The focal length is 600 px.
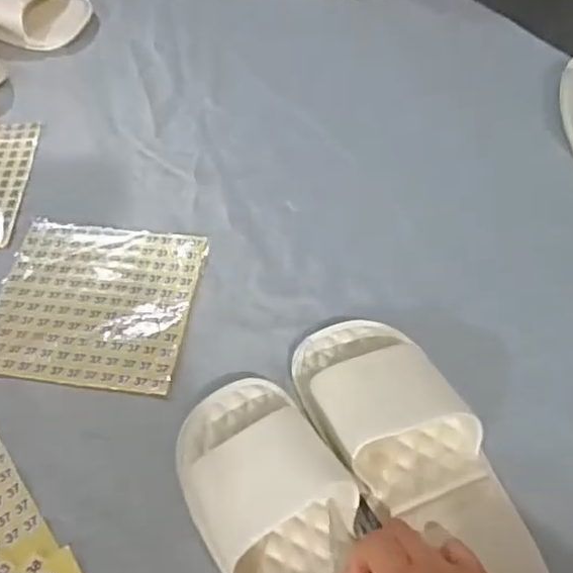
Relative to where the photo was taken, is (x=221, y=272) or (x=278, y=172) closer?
(x=221, y=272)

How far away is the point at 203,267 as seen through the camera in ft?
1.737

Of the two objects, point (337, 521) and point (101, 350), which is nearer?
point (337, 521)

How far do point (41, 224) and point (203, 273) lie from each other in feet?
0.557

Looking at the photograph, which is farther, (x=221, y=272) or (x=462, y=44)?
(x=462, y=44)

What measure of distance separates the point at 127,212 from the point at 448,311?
0.309 m

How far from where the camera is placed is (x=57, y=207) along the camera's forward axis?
577 millimetres

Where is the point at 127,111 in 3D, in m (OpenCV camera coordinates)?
(-0.174, -0.190, 0.655)

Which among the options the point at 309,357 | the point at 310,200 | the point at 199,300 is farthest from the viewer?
the point at 310,200

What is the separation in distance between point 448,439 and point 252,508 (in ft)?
0.488

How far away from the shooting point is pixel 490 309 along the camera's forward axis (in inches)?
19.59

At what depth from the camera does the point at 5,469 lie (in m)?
0.427

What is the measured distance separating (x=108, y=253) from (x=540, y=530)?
1.337ft

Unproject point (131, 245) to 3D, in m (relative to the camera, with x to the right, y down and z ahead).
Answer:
(-0.142, -0.038, 0.545)

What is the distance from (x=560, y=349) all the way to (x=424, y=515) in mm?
178

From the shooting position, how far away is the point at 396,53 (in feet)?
2.223

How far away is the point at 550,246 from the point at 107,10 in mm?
598

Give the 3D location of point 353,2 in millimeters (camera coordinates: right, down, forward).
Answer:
(80, -349, 760)

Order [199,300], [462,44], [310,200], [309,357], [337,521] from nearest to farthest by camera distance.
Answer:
1. [337,521]
2. [309,357]
3. [199,300]
4. [310,200]
5. [462,44]

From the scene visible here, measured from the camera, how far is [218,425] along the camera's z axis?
0.427 meters

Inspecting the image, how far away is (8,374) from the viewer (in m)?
0.468

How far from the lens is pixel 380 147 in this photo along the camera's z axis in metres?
0.589

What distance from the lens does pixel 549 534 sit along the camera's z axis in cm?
41.4
